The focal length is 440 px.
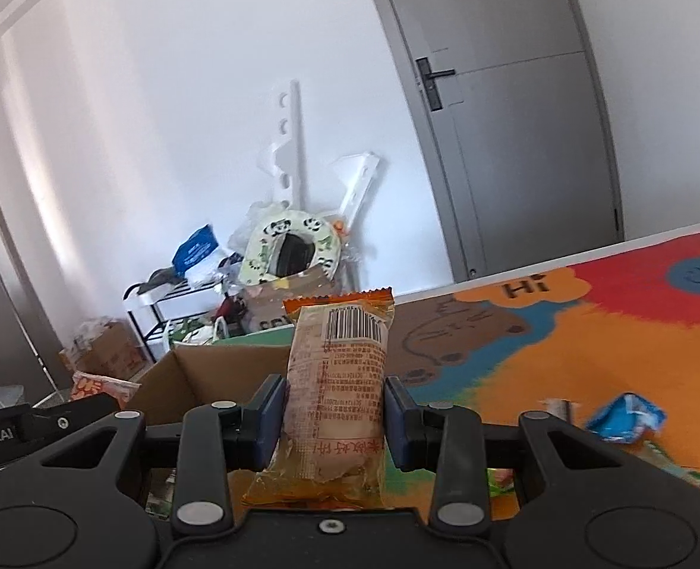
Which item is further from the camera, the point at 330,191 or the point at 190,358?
the point at 330,191

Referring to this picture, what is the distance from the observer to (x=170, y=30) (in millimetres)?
1753

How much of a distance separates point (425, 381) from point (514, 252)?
1756mm

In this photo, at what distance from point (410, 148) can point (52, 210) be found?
2.115 metres

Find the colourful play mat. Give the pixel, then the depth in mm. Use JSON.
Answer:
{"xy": [617, 352], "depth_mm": 343}

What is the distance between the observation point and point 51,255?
2348 mm

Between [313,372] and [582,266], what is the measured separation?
19.15 inches

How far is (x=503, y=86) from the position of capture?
66.98 inches

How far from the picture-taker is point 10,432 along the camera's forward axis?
114mm

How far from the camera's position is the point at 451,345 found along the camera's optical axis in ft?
1.480

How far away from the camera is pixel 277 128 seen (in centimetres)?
190.1

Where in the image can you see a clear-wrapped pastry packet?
[337,382]

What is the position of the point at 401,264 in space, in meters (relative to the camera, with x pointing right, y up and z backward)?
(0.242, 0.095, -2.085)

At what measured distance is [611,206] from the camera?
1.836 metres

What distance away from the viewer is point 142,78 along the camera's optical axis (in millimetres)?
1866

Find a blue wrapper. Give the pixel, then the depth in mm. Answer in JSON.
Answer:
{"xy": [626, 417], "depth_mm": 245}

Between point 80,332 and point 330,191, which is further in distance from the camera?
point 80,332

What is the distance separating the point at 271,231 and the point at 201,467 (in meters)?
1.683

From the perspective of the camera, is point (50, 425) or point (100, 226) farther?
point (100, 226)

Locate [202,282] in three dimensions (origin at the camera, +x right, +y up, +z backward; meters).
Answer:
(-0.708, 0.008, -2.053)
